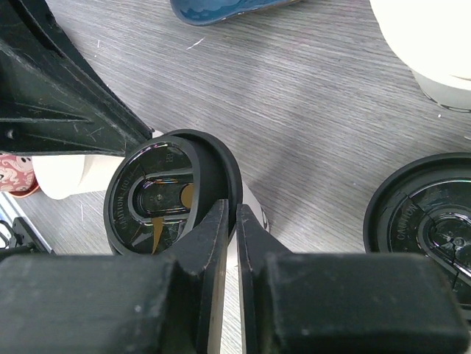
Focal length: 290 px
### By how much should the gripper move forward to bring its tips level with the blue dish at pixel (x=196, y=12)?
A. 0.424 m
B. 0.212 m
B.

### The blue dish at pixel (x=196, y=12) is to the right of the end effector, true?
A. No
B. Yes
A.

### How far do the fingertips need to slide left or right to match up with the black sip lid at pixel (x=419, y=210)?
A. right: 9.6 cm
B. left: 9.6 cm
A.

